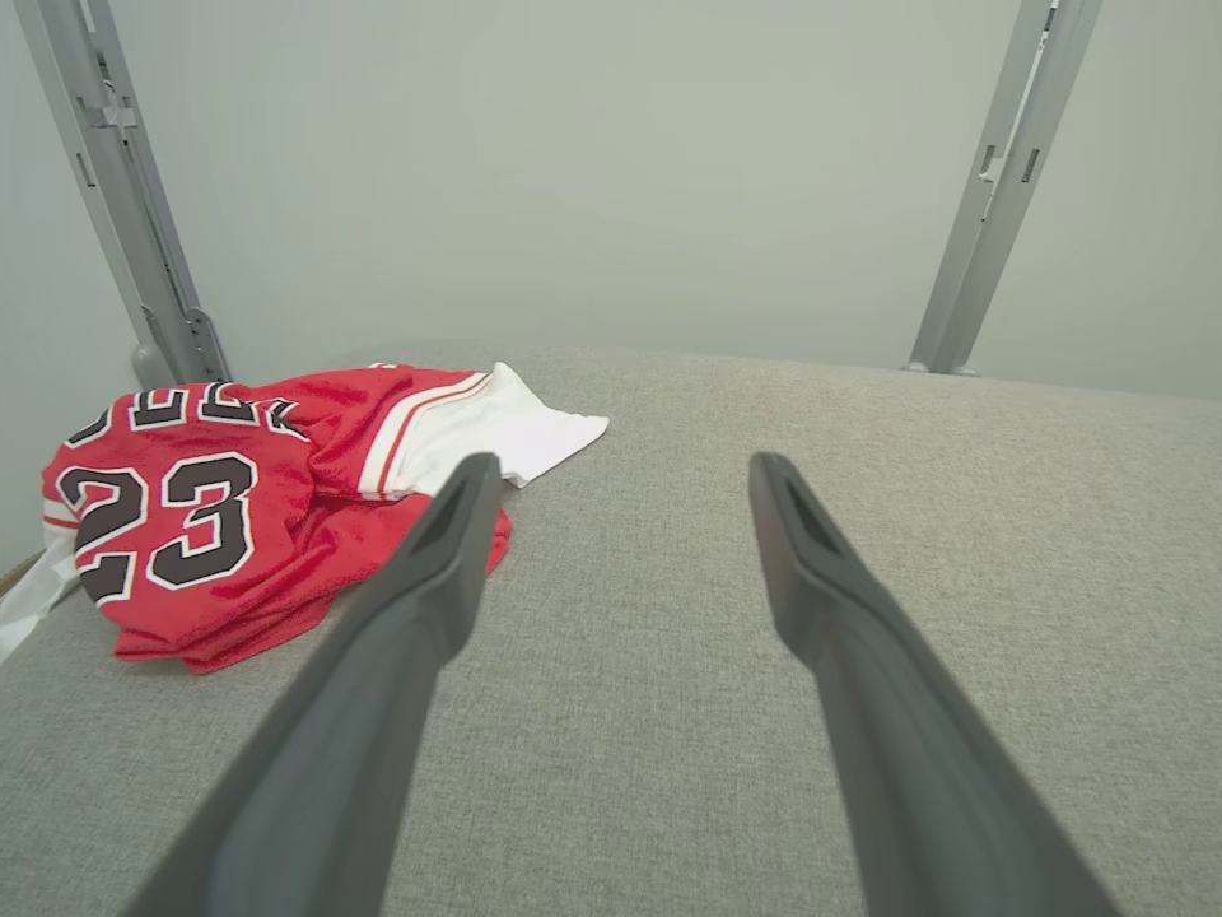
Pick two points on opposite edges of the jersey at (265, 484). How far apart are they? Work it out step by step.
True size ≈ 22.9 cm
Endpoints: (84, 587), (465, 372)
Apparent size = √((465 - 84)² + (587 - 372)²) = 437 px
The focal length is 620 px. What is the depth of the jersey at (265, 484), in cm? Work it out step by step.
Distance = focal length · true size / apparent size = 620 · 22.9 / 437 = 32.5 cm
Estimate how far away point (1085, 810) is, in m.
0.215
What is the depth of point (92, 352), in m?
0.666
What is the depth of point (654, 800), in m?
0.219
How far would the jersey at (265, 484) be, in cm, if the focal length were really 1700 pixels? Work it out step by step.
Distance = focal length · true size / apparent size = 1700 · 22.9 / 437 = 89.1 cm
